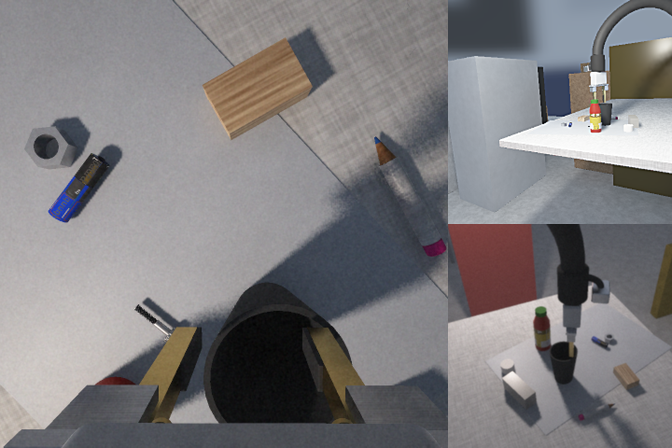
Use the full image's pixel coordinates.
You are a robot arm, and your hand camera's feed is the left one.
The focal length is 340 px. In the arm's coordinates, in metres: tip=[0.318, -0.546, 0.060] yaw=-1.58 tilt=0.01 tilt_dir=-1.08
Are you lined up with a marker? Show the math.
Marker: pixel (410, 200)
Going straight down, the gripper lands at: (251, 296)
Gap right in the picture: about 0.110 m
Gap up in the picture: about 0.062 m
Picture right, in the arm's axes = (cos(yaw), sin(yaw)) = (cos(-1.58), sin(-1.58)) = (-0.009, -1.000)
Picture up, in the arm's axes = (-sin(yaw), cos(yaw)) = (1.000, -0.009)
Move = gap right * picture right + gap up * picture up = 0.110 * (-0.009, -1.000) + 0.062 * (1.000, -0.009) = (0.061, -0.111) m
New position = tip + move = (0.318, -0.546) + (0.061, -0.111) = (0.379, -0.657) m
Length of the move = sqrt(0.061^2 + (-0.111)^2) = 0.127 m
Lined up (within 0.02 m)? 0.127 >= 0.02, so no
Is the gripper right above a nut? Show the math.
Nut: pixel (40, 146)
Going straight down, the gripper lands at: (251, 296)
Gap right in the picture: about -0.145 m
Gap up in the picture: about 0.101 m
Picture right, in the arm's axes = (cos(yaw), sin(yaw)) = (cos(-1.58), sin(-1.58)) = (-0.009, -1.000)
Picture up, in the arm's axes = (-sin(yaw), cos(yaw)) = (1.000, -0.009)
Move = gap right * picture right + gap up * picture up = -0.145 * (-0.009, -1.000) + 0.101 * (1.000, -0.009) = (0.102, 0.144) m
New position = tip + move = (0.318, -0.546) + (0.102, 0.144) = (0.420, -0.402) m
Length of the move = sqrt(0.102^2 + 0.144^2) = 0.176 m
Lined up (within 0.02 m)? 0.176 >= 0.02, so no
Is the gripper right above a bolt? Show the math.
Bolt: pixel (155, 322)
Going straight down, the gripper lands at: (251, 296)
Gap right in the picture: about -0.067 m
Gap up in the picture: about -0.023 m
Picture right, in the arm's axes = (cos(yaw), sin(yaw)) = (cos(-1.58), sin(-1.58)) = (-0.009, -1.000)
Picture up, in the arm's axes = (-sin(yaw), cos(yaw)) = (1.000, -0.009)
Move = gap right * picture right + gap up * picture up = -0.067 * (-0.009, -1.000) + (-0.023) * (1.000, -0.009) = (-0.022, 0.067) m
New position = tip + move = (0.318, -0.546) + (-0.022, 0.067) = (0.296, -0.479) m
Length of the move = sqrt((-0.022)^2 + 0.067^2) = 0.071 m
Lined up (within 0.02 m)? 0.071 >= 0.02, so no
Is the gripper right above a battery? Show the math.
Battery: pixel (79, 187)
Going straight down, the gripper lands at: (251, 296)
Gap right in the picture: about -0.116 m
Gap up in the picture: about 0.071 m
Picture right, in the arm's axes = (cos(yaw), sin(yaw)) = (cos(-1.58), sin(-1.58)) = (-0.009, -1.000)
Picture up, in the arm's axes = (-sin(yaw), cos(yaw)) = (1.000, -0.009)
Move = gap right * picture right + gap up * picture up = -0.116 * (-0.009, -1.000) + 0.071 * (1.000, -0.009) = (0.072, 0.115) m
New position = tip + move = (0.318, -0.546) + (0.072, 0.115) = (0.390, -0.431) m
Length of the move = sqrt(0.072^2 + 0.115^2) = 0.136 m
Lined up (within 0.02 m)? 0.136 >= 0.02, so no
